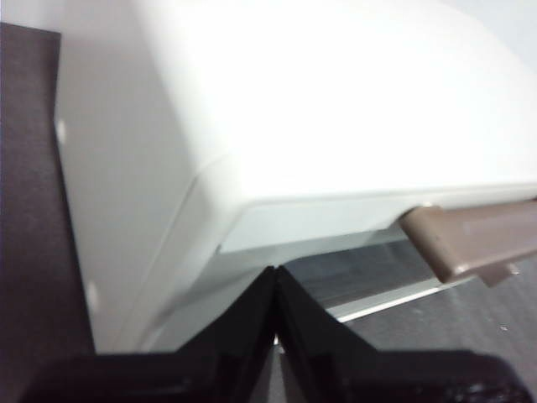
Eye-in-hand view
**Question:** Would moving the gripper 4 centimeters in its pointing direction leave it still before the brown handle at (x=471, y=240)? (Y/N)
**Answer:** N

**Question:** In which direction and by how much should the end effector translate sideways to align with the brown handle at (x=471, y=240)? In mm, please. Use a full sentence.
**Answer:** Taken left-right from the claw, the brown handle at (x=471, y=240) is located 71 millimeters to the right.

